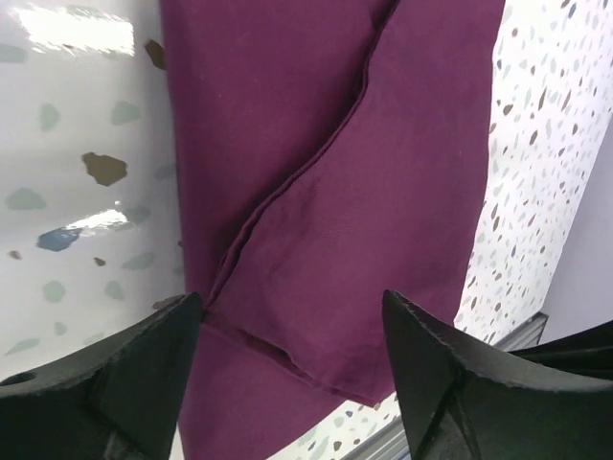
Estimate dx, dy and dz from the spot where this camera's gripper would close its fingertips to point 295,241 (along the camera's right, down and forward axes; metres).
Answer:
(-0.002, -0.019, 0.062)

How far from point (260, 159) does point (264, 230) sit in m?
0.037

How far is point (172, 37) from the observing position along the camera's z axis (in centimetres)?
15.6

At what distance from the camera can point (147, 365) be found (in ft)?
0.317

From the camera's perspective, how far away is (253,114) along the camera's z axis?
0.179m

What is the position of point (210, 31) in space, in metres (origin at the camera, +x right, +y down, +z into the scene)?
(-0.044, -0.087, 0.159)

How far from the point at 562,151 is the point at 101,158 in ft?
1.888

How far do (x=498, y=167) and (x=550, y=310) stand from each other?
52.0 cm

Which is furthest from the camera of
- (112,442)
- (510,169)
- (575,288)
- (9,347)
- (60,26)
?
(575,288)

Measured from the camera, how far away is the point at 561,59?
0.420 m

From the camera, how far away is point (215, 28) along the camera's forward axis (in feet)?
0.524

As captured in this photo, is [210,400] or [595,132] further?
[595,132]

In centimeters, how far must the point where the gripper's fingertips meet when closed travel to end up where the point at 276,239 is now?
5.9

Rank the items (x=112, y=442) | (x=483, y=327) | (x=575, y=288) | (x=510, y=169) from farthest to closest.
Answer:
(x=575, y=288)
(x=483, y=327)
(x=510, y=169)
(x=112, y=442)

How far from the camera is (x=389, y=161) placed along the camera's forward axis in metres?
0.240

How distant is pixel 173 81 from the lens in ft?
0.539

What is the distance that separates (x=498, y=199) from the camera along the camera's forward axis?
44.5 centimetres

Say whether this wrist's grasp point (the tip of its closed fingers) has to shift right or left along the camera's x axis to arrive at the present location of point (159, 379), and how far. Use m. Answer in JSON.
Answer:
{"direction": "left", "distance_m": 0.035}

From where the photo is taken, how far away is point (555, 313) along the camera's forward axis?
0.773 metres

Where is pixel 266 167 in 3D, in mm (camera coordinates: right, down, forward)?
(-23, -34, 190)

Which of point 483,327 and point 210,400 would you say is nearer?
point 210,400

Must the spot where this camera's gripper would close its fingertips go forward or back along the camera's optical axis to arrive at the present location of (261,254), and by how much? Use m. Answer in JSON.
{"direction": "forward", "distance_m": 0.049}

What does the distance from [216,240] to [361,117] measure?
0.109 meters

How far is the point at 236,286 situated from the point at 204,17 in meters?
0.123

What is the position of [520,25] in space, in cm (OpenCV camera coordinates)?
(19.3, -19.3, 34.3)

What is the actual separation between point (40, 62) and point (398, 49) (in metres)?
0.193

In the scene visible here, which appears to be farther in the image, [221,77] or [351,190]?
[351,190]
